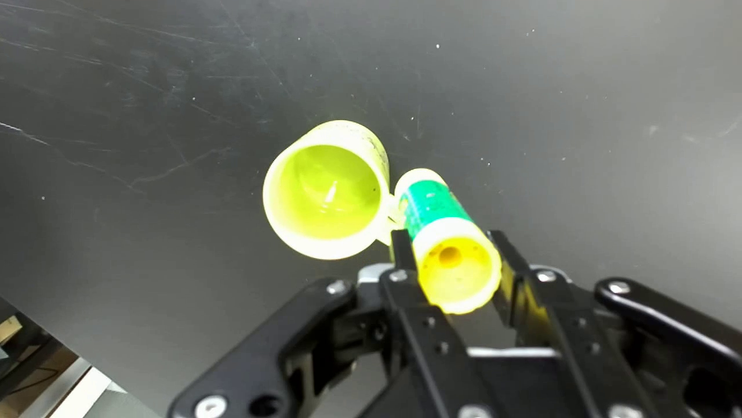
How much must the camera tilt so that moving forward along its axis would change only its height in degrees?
20 deg
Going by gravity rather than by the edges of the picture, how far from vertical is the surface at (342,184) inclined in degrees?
89 deg
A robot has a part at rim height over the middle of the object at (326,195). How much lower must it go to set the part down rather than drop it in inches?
3.6 inches
